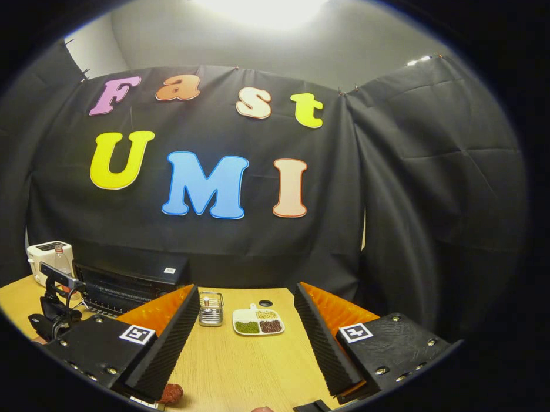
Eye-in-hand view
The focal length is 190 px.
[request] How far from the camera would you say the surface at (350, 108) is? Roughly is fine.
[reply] 39 inches.
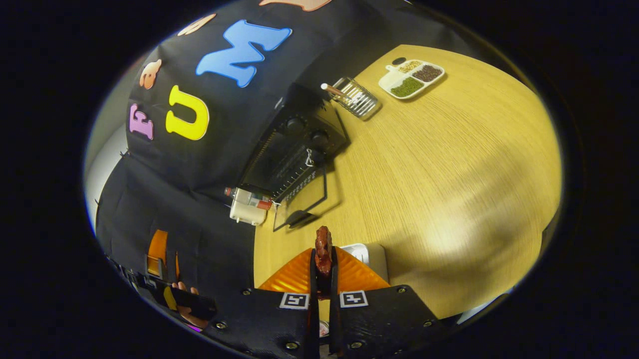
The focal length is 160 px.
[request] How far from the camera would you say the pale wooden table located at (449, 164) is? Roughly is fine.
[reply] 6 inches.
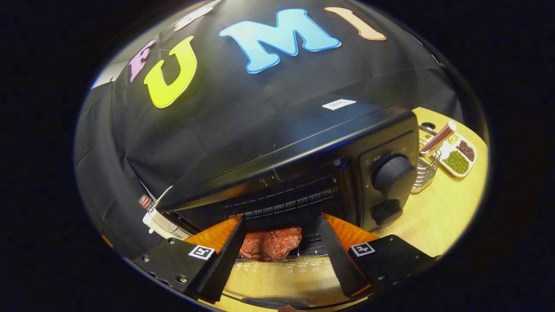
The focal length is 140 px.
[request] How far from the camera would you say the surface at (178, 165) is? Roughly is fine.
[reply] 19 inches.
